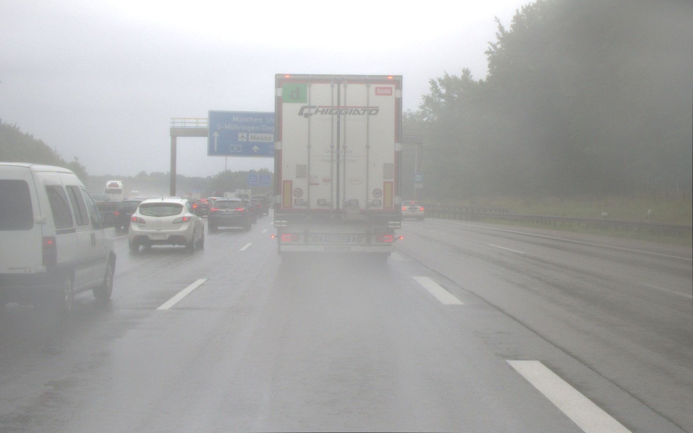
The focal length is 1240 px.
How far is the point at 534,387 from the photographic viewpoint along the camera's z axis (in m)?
9.87

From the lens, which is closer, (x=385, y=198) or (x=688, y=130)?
(x=385, y=198)

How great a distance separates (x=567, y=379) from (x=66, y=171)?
750 cm

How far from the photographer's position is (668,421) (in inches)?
328

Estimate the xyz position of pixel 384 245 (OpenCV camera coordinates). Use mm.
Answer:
(820, 672, 25123)

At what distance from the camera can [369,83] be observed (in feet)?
82.1

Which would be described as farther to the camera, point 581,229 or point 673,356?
point 581,229

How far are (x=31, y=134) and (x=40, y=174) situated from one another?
458 mm

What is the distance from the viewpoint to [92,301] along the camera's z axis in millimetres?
13888

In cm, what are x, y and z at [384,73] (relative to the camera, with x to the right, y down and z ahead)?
(82, -279, 2495)

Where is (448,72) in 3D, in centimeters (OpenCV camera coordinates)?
(211, -279, 2495)

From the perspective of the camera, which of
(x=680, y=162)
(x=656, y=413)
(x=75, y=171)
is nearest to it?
(x=656, y=413)

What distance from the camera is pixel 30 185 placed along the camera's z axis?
14.0 meters

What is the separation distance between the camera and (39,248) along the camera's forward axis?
1395cm

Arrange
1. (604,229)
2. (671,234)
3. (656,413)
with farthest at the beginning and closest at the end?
(604,229)
(671,234)
(656,413)

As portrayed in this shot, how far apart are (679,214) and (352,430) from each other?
33.9m

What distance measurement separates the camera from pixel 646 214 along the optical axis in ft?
200

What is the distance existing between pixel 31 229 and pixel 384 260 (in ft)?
39.1

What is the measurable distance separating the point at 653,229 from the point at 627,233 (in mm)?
1372

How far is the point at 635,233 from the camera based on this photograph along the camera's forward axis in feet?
180

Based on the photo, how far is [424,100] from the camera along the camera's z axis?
24.9 meters

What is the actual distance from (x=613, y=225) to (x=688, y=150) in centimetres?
989

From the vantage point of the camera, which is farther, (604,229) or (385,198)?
(604,229)
